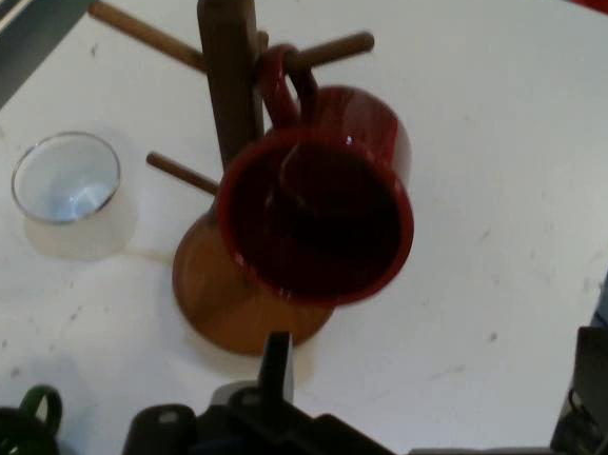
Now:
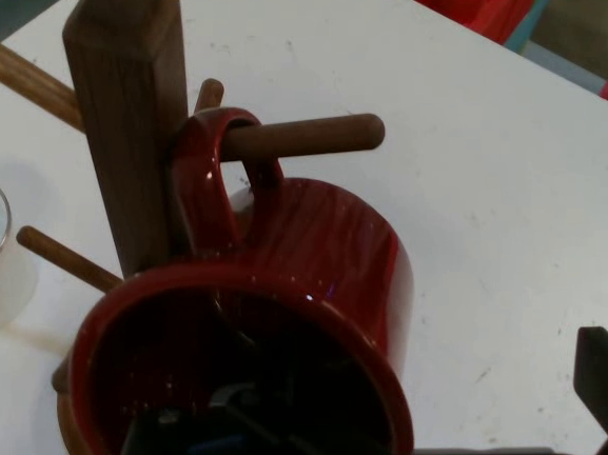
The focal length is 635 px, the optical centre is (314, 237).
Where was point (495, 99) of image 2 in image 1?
[474, 19]
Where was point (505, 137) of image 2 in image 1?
[485, 49]
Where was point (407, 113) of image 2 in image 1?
[401, 42]
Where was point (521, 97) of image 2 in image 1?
[495, 14]
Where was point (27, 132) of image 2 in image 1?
[104, 105]
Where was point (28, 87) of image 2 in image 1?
[170, 50]
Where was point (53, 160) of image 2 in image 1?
[128, 124]
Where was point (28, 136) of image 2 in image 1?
[105, 108]
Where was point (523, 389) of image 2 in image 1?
[517, 241]
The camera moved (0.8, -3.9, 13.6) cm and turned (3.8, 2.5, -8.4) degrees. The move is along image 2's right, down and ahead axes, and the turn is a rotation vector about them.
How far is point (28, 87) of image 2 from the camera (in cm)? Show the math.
Match in image 1: (170, 50)
Lens distortion: small
Corrected for the turn = (170, 50) rotated by (-3.8, -2.5, 8.4) degrees = (169, 72)
Parallax in x = 169 - 28 = 141 px
Pixels from centre = 169 - 314 = -145 px
Depth = (focal length * move right - pixels from centre * move ahead) / parallax = (635 * 0.8 - (-145) * 13.6) / 141 = (508 - (-1972)) / 141 = 2480 / 141 = 17.6 cm
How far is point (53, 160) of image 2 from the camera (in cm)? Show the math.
Match in image 1: (128, 124)
Lens distortion: small
Corrected for the turn = (128, 124) rotated by (-3.8, -2.5, 8.4) degrees = (115, 138)
Parallax in x = 115 - 53 = 62 px
Pixels from centre = 115 - 314 = -199 px
Depth = (focal length * move right - pixels from centre * move ahead) / parallax = (635 * 0.8 - (-199) * 13.6) / 62 = (508 - (-2706.4)) / 62 = 3214.4 / 62 = 51.8 cm
